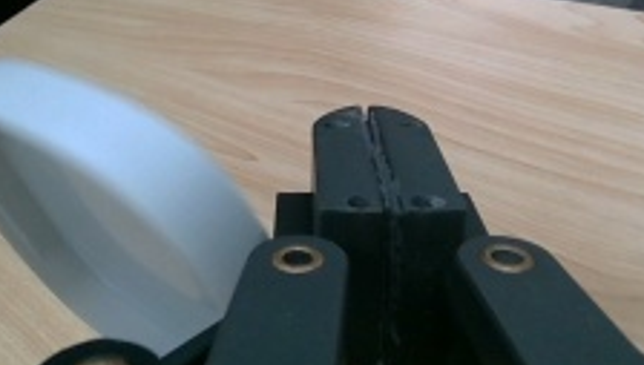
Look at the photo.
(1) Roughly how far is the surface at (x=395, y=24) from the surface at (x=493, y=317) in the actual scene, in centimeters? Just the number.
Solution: 34.5
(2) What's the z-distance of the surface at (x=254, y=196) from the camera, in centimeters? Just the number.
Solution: 31.4
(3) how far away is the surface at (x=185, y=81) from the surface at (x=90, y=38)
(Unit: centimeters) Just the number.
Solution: 11.0
